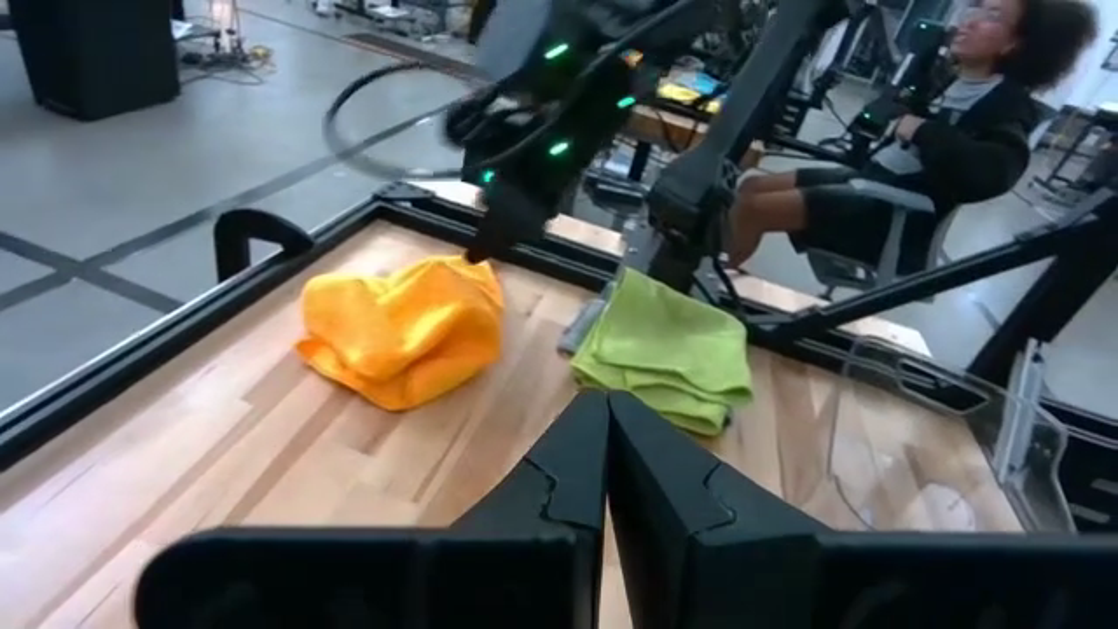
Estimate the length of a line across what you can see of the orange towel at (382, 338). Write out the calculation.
Actual size ≈ 16.8 cm
Endpoints: (300, 352), (500, 320)
Size in pixels = √((500 − 300)² + (352 − 320)²) = 203 px
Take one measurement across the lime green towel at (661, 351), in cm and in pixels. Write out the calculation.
Actual size ≈ 15.5 cm
Endpoints: (597, 322), (749, 392)
Size in pixels = √((749 − 597)² + (392 − 322)²) = 167 px
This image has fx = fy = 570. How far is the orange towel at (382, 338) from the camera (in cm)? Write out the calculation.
Distance from the camera = focal length × actual size / size in pixels = 570 × 16.8 / 203 = 47.2 cm
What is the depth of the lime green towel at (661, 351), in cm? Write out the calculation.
Distance from the camera = focal length × actual size / size in pixels = 570 × 15.5 / 167 = 52.9 cm
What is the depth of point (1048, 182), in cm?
390.8
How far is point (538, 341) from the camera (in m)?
0.568
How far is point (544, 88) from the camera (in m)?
0.371
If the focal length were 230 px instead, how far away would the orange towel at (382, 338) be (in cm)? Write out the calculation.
Distance from the camera = focal length × actual size / size in pixels = 230 × 16.8 / 203 = 19.0 cm
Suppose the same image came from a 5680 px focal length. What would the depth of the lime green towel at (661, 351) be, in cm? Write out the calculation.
Distance from the camera = focal length × actual size / size in pixels = 5680 × 15.5 / 167 = 527.2 cm
